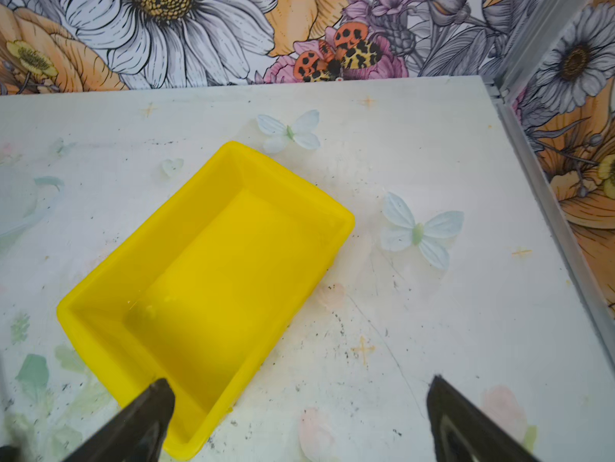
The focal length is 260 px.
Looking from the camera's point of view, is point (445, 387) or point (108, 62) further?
point (108, 62)

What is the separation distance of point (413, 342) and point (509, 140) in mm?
337

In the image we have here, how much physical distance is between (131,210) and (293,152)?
0.244 metres

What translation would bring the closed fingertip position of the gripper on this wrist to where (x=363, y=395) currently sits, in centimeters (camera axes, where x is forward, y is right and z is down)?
(16.8, 6.1, 10.3)

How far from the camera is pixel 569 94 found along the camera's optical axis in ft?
1.291

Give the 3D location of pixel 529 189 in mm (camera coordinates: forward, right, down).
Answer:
(369, 306, -52)

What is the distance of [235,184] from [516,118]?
491mm

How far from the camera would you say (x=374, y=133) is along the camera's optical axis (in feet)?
1.363

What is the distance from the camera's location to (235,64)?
0.464 meters

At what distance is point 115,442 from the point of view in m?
0.061

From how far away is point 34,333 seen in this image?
28.6 cm

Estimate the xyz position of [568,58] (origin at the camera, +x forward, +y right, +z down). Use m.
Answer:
(0.395, 0.376, -0.232)

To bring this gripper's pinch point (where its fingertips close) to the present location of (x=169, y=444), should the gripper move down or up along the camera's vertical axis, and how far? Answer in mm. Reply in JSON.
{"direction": "down", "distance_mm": 95}

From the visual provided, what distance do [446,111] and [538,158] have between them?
0.171 meters

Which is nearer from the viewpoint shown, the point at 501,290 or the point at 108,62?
the point at 501,290

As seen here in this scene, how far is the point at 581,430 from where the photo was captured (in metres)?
0.250

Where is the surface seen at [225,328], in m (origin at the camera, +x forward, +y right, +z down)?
(0.283, -0.093, 0.102)

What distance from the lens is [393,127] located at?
0.421 metres

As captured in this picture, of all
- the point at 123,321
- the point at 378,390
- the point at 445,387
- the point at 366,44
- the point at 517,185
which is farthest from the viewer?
the point at 366,44

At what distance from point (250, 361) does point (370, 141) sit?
33.5 cm

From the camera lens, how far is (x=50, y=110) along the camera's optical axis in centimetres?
44.4

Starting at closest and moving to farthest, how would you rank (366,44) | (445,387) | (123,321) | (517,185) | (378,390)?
(445,387), (378,390), (123,321), (517,185), (366,44)

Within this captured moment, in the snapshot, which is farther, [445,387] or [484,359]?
[484,359]

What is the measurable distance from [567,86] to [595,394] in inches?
15.12

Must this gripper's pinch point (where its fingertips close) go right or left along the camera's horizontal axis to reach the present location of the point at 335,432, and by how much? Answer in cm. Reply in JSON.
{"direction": "right", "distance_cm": 3.2}

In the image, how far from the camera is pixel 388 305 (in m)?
0.298

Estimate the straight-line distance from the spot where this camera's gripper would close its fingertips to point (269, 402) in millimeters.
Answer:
201
